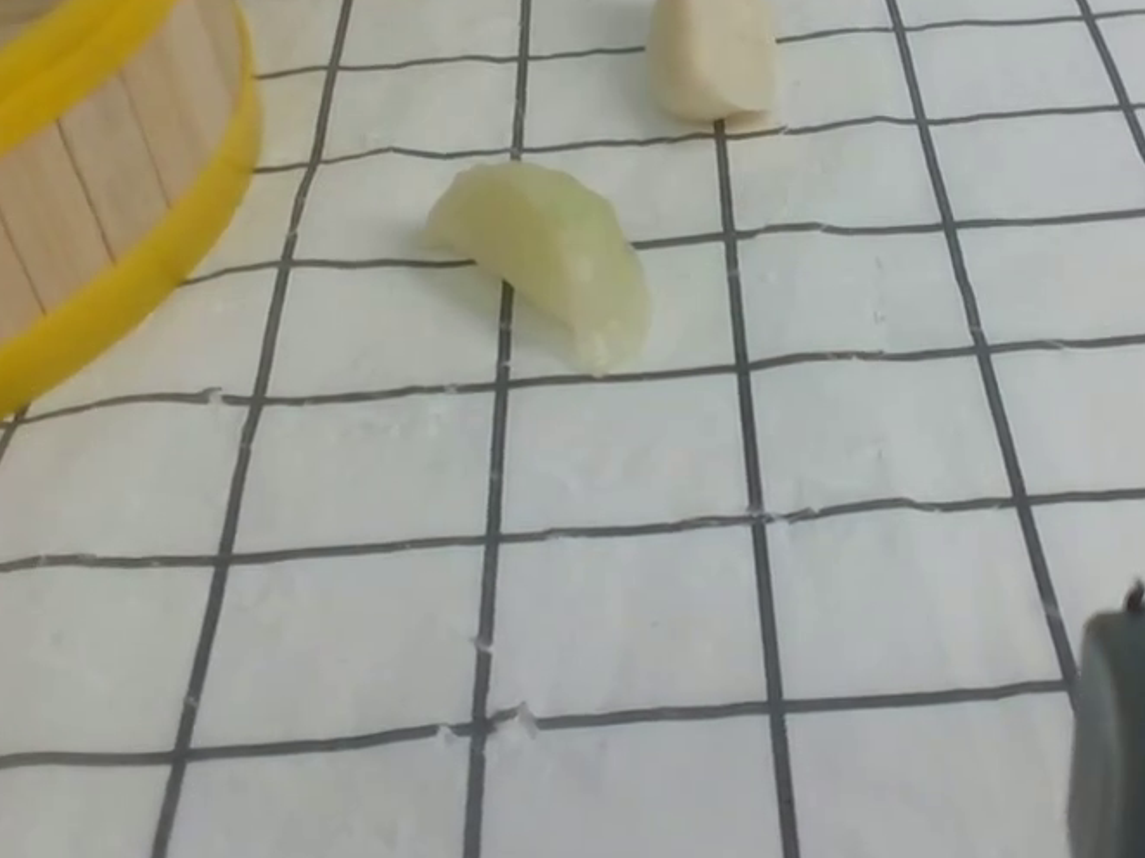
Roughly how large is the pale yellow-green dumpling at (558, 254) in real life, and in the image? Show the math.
Real size ≈ 5.2 cm
Endpoints: (461, 171), (648, 331)
Apparent size = √((648 - 461)² + (331 - 171)²) = 246 px
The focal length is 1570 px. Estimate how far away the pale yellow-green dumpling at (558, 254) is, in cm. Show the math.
Depth = focal length · real size / apparent size = 1570 · 5.2 / 246 = 33.2 cm
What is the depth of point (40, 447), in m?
0.308
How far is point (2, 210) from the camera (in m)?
0.297
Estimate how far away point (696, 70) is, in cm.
36.8
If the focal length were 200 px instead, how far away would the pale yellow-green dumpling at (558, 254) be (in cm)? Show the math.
Depth = focal length · real size / apparent size = 200 · 5.2 / 246 = 4.2 cm
